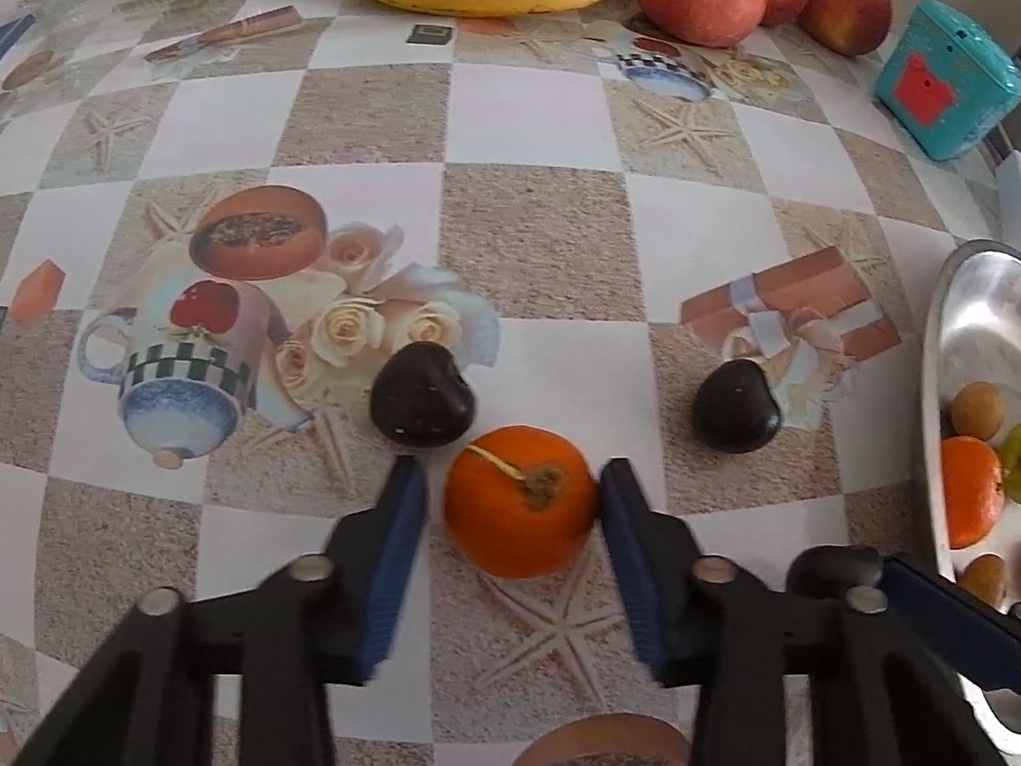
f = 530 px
required jaw opening for the stemmed orange near <523, 503>: 3cm
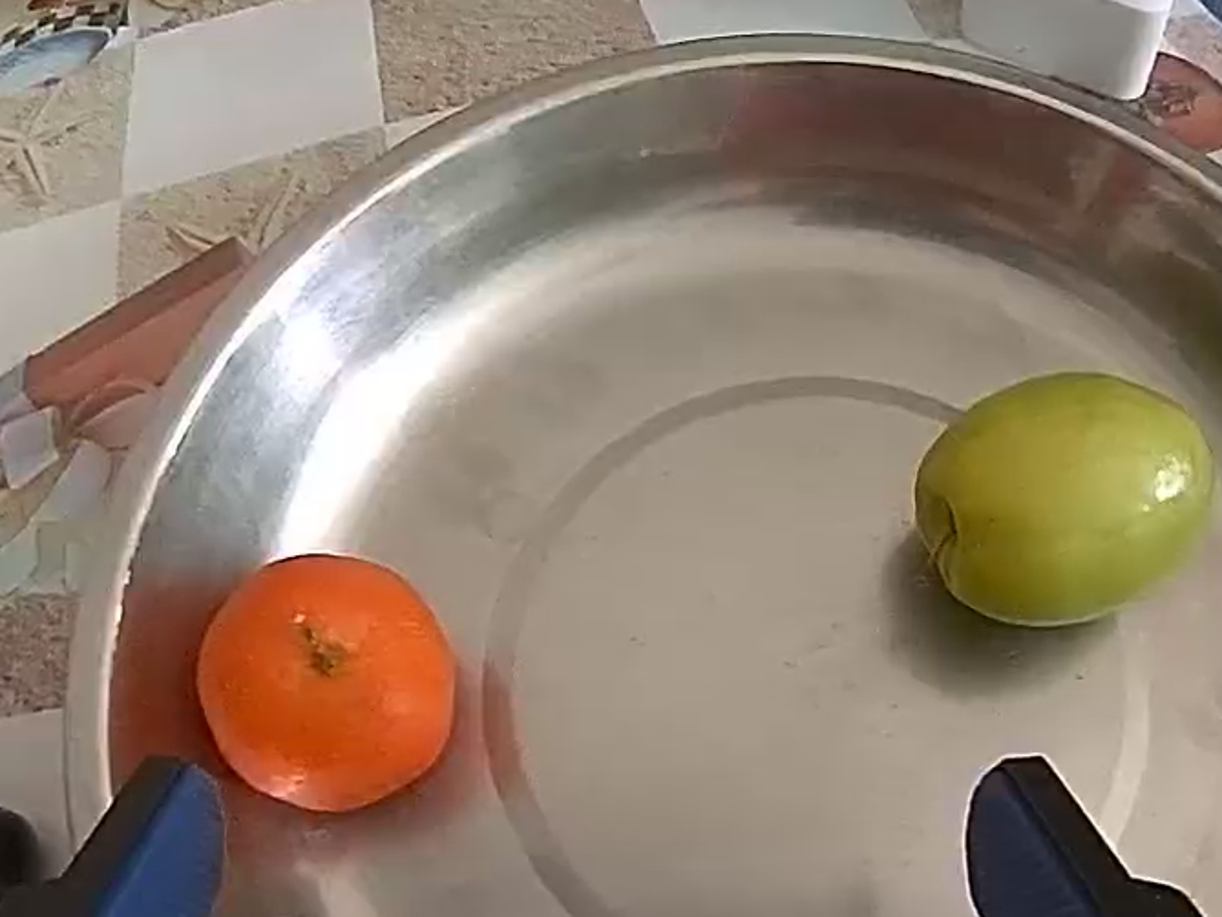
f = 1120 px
required jaw opening for the orange near <326, 682>: 4cm
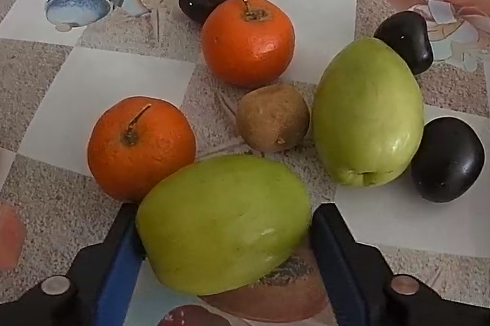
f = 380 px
required jaw opening for the green mango near <224, 223>: 5cm
